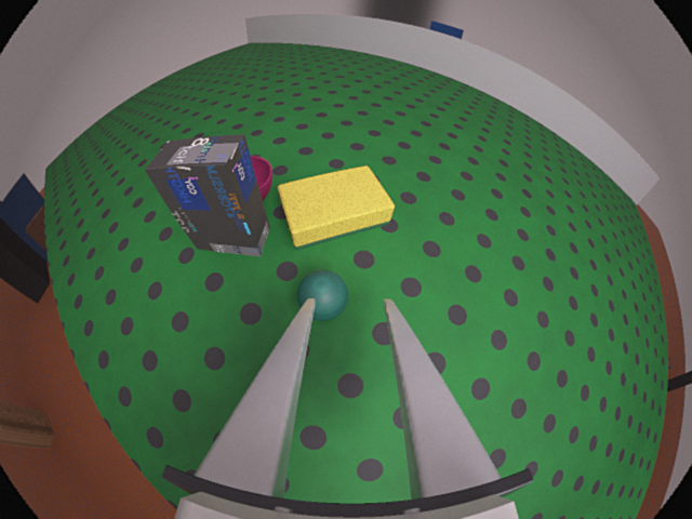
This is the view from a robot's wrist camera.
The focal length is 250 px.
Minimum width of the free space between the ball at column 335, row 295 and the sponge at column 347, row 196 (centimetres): 4
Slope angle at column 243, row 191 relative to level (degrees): 90
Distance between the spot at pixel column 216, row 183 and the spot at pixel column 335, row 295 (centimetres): 12
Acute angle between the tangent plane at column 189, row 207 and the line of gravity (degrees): 0
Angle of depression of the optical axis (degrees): 59
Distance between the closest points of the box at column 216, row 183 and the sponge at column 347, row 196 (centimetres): 2
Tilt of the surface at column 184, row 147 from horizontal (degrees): 0
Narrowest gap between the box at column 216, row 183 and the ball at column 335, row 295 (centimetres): 6
